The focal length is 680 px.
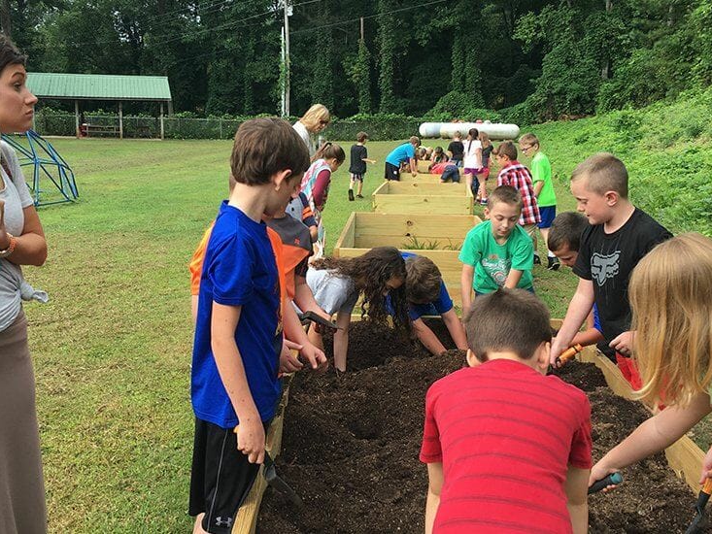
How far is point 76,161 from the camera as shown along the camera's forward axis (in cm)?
2462

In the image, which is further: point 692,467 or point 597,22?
point 597,22

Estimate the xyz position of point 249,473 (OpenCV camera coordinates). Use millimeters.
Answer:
(-409, 789, 2579)

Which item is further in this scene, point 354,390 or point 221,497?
point 354,390

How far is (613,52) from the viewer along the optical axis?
46053 mm

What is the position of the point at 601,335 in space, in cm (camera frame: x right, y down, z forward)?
(166, 46, 472)

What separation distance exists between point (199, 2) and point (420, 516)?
222ft

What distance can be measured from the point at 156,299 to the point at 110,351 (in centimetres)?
162

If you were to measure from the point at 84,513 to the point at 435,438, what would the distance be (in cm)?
207

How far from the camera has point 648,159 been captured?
46.3 ft

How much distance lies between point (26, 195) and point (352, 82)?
2303 inches

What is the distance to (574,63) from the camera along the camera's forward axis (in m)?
45.2

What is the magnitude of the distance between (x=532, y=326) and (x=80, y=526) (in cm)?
237

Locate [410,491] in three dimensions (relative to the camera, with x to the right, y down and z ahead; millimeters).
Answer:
(260, 1086, 3309)

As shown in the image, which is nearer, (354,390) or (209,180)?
(354,390)

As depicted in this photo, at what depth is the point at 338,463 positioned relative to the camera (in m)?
3.59

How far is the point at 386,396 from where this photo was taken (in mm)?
4412

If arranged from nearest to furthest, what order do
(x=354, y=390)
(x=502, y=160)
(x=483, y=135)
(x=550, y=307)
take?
1. (x=354, y=390)
2. (x=550, y=307)
3. (x=502, y=160)
4. (x=483, y=135)

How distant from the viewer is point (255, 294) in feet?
7.84

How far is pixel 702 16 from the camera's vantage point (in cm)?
2449

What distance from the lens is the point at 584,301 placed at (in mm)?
4206

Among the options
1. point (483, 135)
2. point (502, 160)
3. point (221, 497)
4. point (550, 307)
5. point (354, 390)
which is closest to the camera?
point (221, 497)

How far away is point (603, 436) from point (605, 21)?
4787cm
